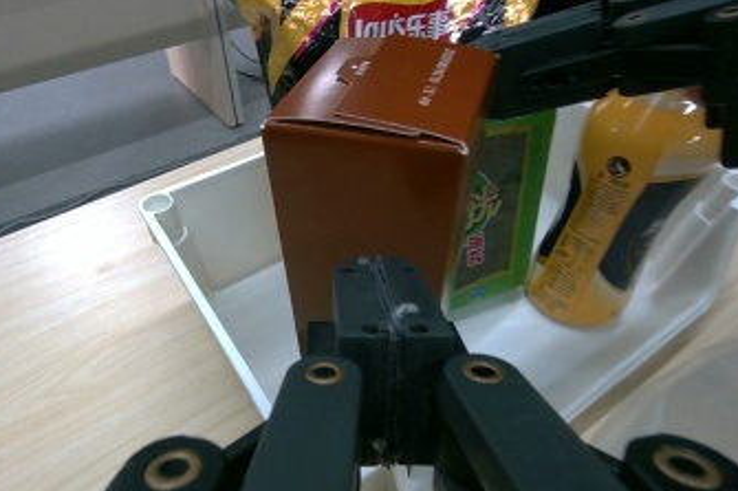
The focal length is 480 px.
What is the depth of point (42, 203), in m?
1.471
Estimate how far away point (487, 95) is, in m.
0.126
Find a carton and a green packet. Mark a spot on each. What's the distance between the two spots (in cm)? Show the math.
Carton: pixel (371, 164), depth ≈ 11.5 cm
Green packet: pixel (496, 190), depth ≈ 25.4 cm
Offset across the image ≈ 7.9 cm
Depth offset = 25.4 - 11.5 = 13.9 cm
Straight-line distance = √(offset across the image² + depth offset²) = √(7.9² + 13.9²) = 16.0 cm
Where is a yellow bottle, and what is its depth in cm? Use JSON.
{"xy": [613, 214], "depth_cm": 23.3}
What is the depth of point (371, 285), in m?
0.094
